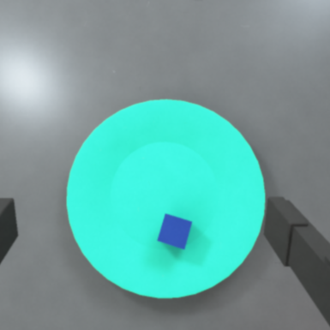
From this vantage point, how far off is the plate located at (159,179)?
around 13.5 inches

What distance separates the cube located at (174,231) from the camera?
around 12.1 inches

How distant is the plate located at (159,179) from the cube located at (174,231)?
around 2.3 inches

The surface at (212,311) is how far from the camera?
around 12.6 inches

